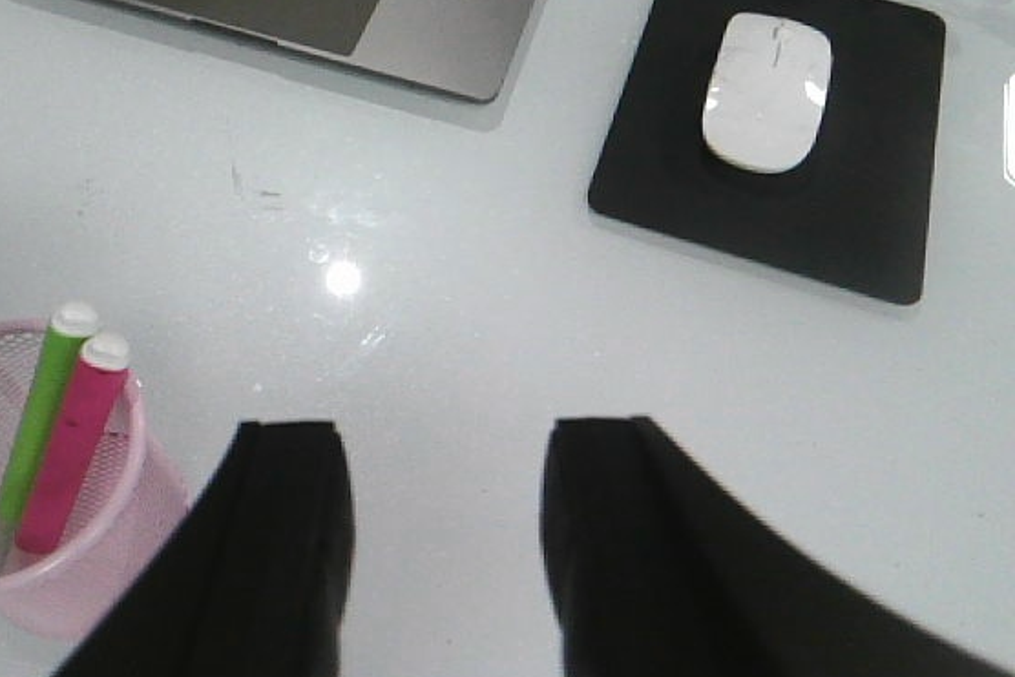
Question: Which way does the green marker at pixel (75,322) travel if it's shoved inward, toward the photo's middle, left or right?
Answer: right

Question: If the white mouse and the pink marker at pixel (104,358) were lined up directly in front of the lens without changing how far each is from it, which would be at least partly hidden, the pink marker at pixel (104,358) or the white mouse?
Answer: the white mouse

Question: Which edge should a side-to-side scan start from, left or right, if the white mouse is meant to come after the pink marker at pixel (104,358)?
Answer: left

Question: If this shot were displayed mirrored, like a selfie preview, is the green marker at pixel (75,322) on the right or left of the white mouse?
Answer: right

